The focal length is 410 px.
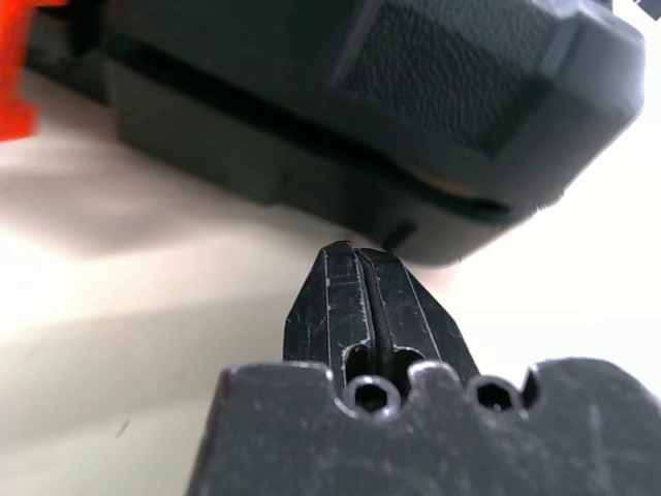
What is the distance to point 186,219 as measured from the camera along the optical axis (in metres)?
0.10

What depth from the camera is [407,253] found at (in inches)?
4.24

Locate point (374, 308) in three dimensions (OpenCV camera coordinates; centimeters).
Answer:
(0.7, 1.0, 6.7)

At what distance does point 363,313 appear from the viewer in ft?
0.21

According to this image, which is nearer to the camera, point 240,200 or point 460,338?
point 460,338

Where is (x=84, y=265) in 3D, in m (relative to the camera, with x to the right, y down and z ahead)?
(-0.053, 0.004, 0.088)

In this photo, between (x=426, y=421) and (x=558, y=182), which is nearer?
(x=426, y=421)

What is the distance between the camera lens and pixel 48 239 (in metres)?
0.09

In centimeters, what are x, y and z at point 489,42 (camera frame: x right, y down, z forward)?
(2.5, -3.2, 6.4)

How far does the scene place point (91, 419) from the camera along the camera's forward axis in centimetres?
7.5

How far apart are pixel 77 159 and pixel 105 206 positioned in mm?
14

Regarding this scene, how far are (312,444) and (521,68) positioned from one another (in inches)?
2.49

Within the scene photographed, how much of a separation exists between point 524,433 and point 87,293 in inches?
3.30

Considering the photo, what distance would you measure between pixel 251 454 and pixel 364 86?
57 millimetres

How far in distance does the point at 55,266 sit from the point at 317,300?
60 millimetres

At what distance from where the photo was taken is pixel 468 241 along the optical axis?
0.10 metres

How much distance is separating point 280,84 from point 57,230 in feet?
0.20

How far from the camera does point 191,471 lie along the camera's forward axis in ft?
0.24

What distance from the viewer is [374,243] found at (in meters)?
0.11

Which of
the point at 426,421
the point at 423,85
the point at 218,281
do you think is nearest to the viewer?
the point at 426,421

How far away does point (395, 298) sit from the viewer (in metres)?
0.07

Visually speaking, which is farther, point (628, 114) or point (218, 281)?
point (218, 281)

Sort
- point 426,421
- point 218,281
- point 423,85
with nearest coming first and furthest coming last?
point 426,421 < point 423,85 < point 218,281
